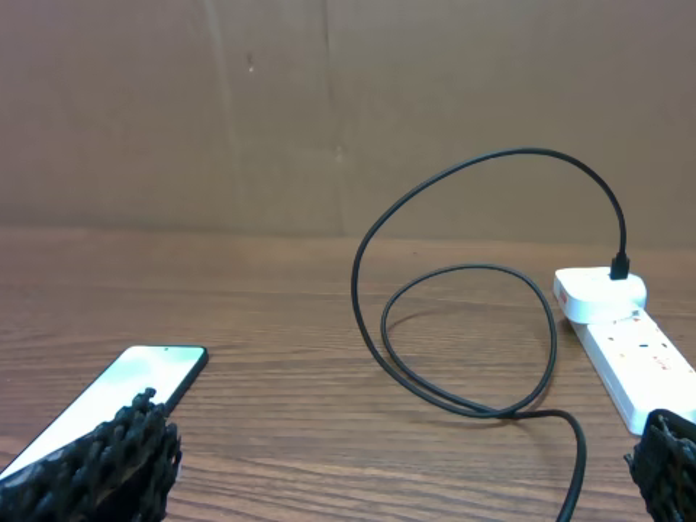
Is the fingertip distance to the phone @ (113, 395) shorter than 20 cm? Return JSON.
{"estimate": false}
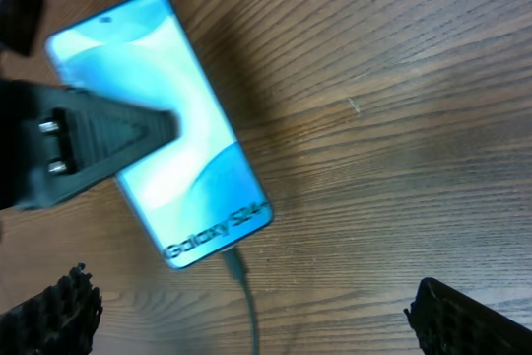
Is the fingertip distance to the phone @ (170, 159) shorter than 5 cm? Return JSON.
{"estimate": false}
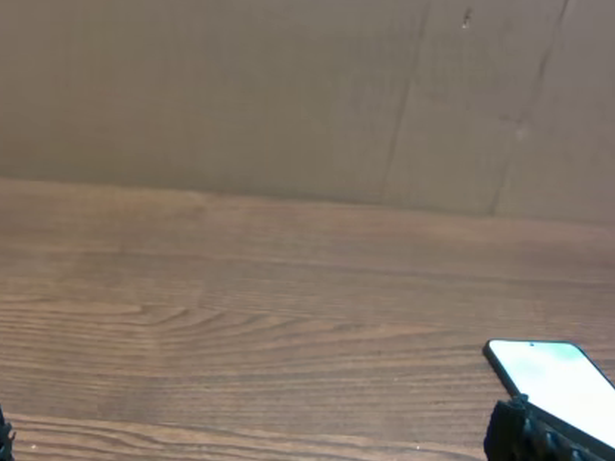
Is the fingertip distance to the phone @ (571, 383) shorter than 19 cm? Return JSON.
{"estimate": false}
